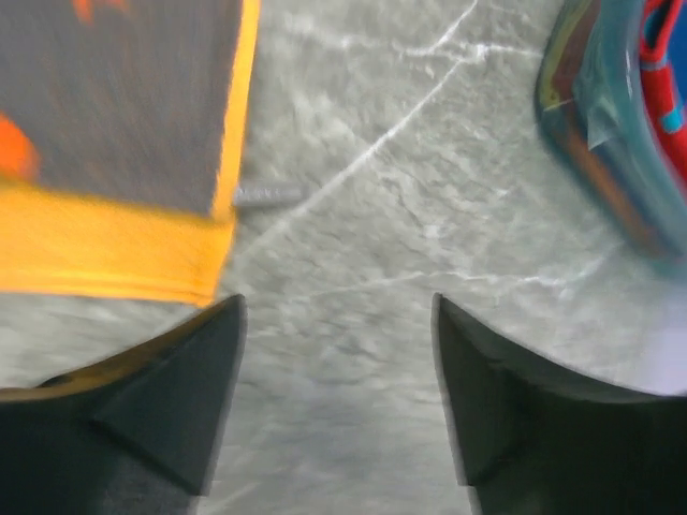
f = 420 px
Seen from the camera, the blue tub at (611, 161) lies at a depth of 343 mm.
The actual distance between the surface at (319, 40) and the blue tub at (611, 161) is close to 259 mm.
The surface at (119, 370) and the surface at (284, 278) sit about 145 mm from each other.
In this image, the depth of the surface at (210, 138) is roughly 177 mm.
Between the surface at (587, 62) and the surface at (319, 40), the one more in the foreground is the surface at (319, 40).
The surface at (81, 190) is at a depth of 159 mm.
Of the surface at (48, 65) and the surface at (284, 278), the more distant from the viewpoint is the surface at (284, 278).
